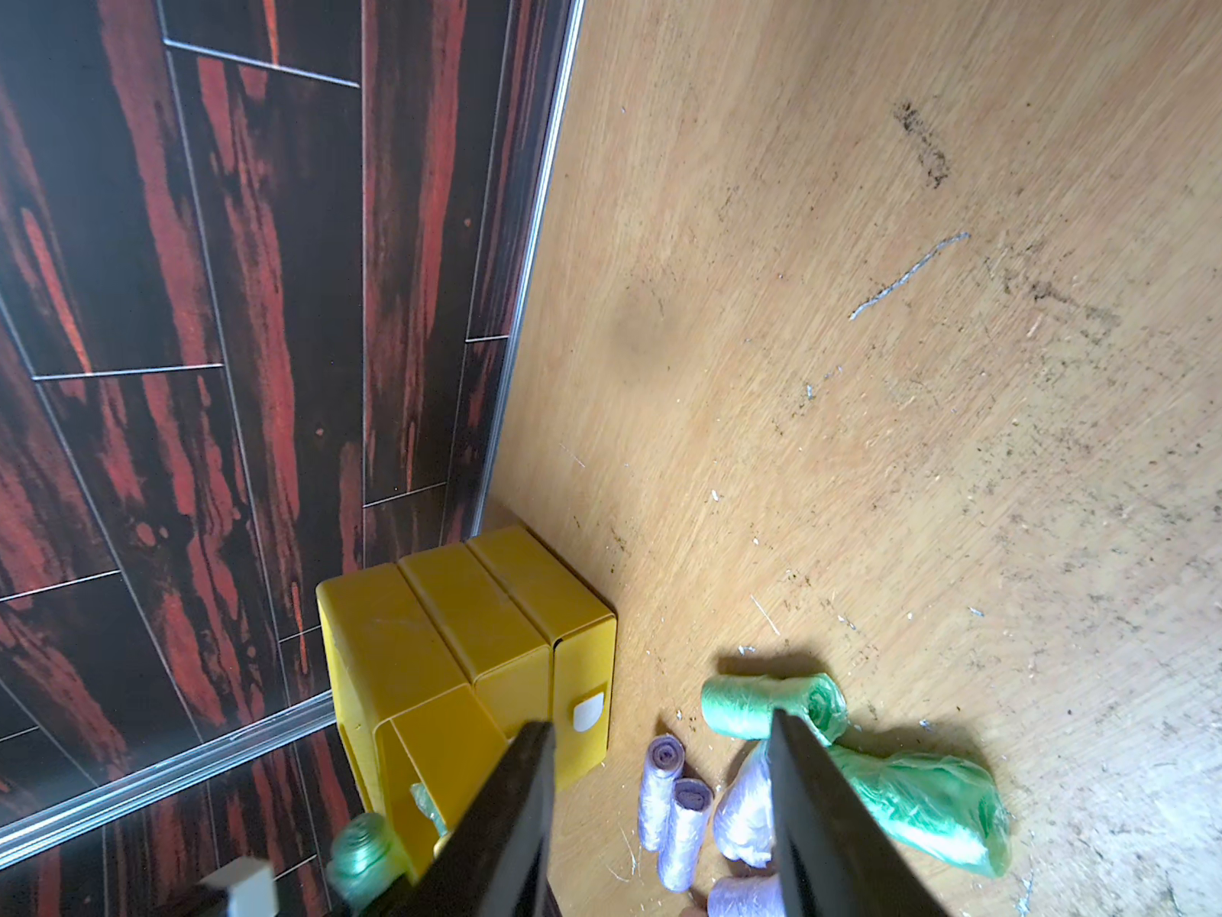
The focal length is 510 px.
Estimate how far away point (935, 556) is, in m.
0.269
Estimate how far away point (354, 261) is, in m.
0.465
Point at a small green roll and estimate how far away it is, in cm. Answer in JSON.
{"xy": [738, 698], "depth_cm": 36.0}
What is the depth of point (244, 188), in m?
0.383
